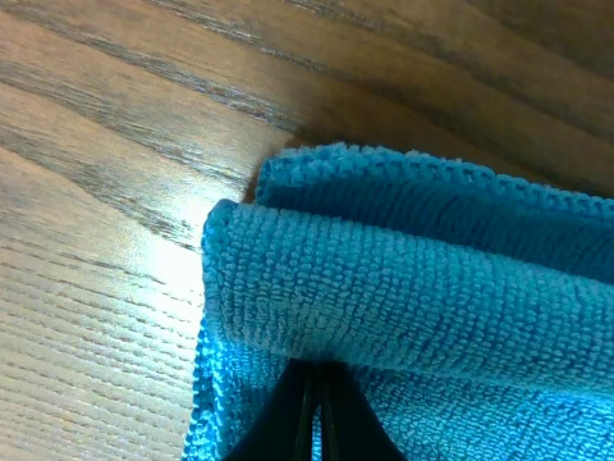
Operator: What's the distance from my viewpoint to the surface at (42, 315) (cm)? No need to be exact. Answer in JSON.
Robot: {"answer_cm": 10}
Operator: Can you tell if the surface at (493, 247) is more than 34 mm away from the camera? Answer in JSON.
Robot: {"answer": true}
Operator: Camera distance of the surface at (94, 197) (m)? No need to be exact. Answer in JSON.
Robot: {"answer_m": 0.09}
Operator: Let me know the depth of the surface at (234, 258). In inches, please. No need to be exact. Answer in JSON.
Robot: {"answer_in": 3}
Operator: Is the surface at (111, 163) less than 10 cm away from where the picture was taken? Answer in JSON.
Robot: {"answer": true}
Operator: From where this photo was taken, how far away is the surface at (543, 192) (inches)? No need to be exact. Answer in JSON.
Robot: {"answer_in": 3}
